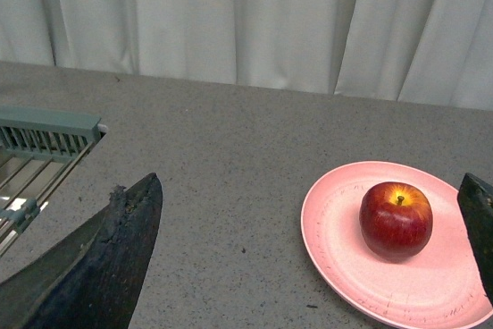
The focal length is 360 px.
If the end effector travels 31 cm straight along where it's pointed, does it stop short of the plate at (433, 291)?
No.
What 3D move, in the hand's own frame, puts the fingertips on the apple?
In the end effector's own frame, reaching the apple takes a move of 11.6 cm to the right, 20.1 cm down and 18.9 cm forward.
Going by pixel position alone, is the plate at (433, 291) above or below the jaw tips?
In the picture, the plate at (433, 291) is below the jaw tips.
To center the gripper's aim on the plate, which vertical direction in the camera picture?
Pointing the TCP at the plate means moving it in the image down.
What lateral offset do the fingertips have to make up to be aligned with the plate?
In the left-right direction, the plate is displaced from the claw by 15.9 cm to the right.
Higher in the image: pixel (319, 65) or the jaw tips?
In the image, pixel (319, 65) appears higher than the jaw tips.
